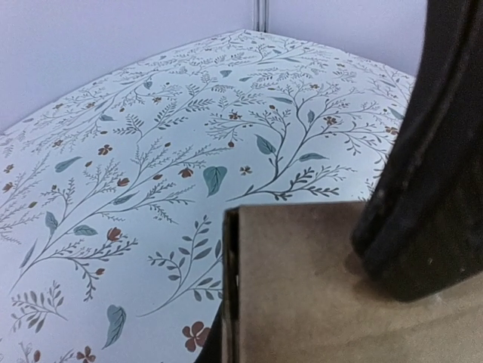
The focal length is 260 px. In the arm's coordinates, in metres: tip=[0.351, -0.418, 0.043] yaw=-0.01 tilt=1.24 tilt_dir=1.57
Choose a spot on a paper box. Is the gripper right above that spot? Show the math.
Paper box: pixel (302, 295)
Going straight down, the gripper lands at: (240, 311)
Offset right in the picture ~ 0.011 m
Offset up in the picture ~ -0.016 m (as if seen from straight overhead; perspective puts the point's pixel above the landing spot)
Picture right, in the arm's axes = (cos(yaw), sin(yaw)) = (cos(-0.01), sin(-0.01)) = (1.000, -0.010)
Picture up, in the arm's axes = (-sin(yaw), cos(yaw)) = (0.010, 1.000)
Move = offset right * picture right + offset up * picture up = 0.011 * (1.000, -0.010) + (-0.016) * (0.010, 1.000) = (0.011, -0.016) m
Goal = tip + move = (0.351, -0.418) + (0.011, -0.016) = (0.362, -0.434) m
Distance to move = sqrt(0.011**2 + (-0.016)**2) = 0.019 m
Lined up (within 0.02 m)? 0.019 < 0.02, so yes
